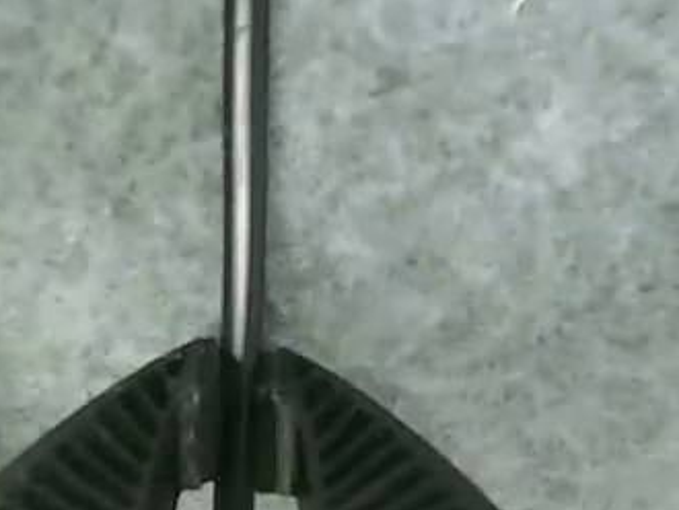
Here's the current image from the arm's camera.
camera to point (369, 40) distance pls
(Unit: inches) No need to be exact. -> 5 in
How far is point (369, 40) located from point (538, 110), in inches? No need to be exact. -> 1 in
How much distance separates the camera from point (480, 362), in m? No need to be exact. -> 0.15 m
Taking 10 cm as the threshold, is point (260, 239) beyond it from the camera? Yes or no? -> yes
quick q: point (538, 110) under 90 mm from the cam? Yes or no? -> no
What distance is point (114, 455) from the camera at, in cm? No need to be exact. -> 11 cm
